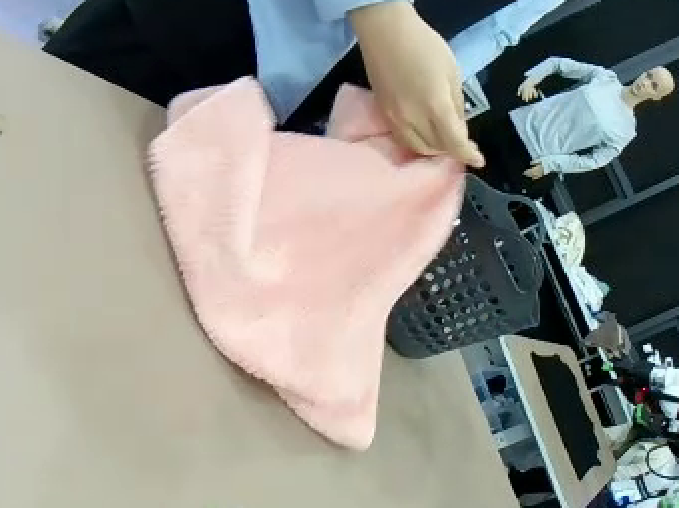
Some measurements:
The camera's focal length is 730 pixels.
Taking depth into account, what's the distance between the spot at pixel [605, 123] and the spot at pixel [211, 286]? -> 2950 millimetres
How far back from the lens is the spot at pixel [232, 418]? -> 637 millimetres
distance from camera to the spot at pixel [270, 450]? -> 662 millimetres
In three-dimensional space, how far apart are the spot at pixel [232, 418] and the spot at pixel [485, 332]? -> 454 millimetres
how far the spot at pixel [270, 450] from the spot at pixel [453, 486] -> 425 millimetres
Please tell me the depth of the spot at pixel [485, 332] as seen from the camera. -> 978 millimetres
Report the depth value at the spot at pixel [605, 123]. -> 3209 millimetres
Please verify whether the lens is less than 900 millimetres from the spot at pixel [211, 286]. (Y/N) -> Y
